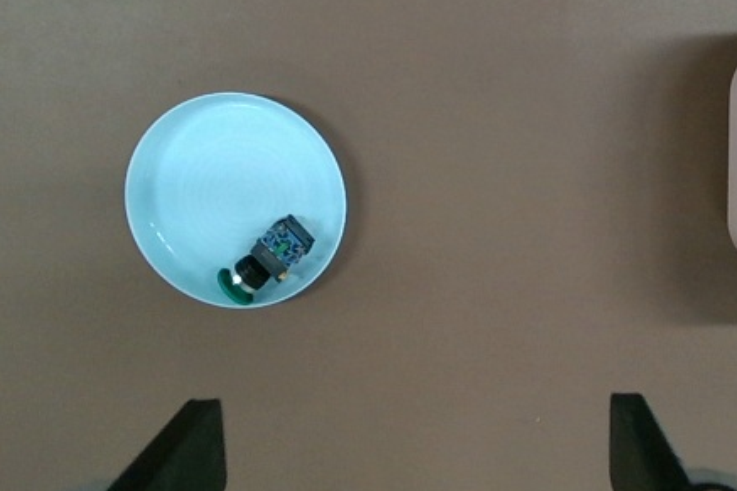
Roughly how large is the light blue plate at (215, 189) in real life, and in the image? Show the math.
True size ≈ 18.4 cm
Opposite edges: (157, 121), (314, 279)
Apparent size = sqrt((314 - 157)^2 + (279 - 121)^2) = 223 px
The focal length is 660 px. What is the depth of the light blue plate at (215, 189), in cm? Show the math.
Depth = focal length * true size / apparent size = 660 * 18.4 / 223 = 54.5 cm
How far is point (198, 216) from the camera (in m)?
0.563
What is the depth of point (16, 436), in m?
0.598
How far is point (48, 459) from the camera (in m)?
0.602
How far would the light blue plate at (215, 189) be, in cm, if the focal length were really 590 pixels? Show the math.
Depth = focal length * true size / apparent size = 590 * 18.4 / 223 = 48.7 cm
